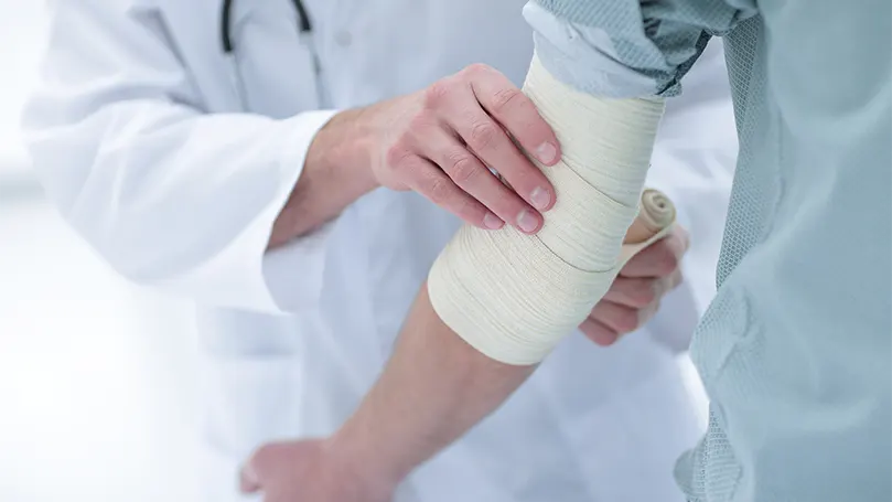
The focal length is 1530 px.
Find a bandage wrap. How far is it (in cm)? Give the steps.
Position in the image: (571, 237)
Edge pixels: (483, 352), (631, 100)
Apparent size = √((631 - 483)² + (352 - 100)²) = 292 px
Physical size ≈ 24.0 cm
Depth = focal length · physical size / apparent size = 1530 · 24.0 / 292 = 125.8 cm
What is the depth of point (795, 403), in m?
1.050
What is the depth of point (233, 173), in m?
1.518
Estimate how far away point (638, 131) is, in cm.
119.9
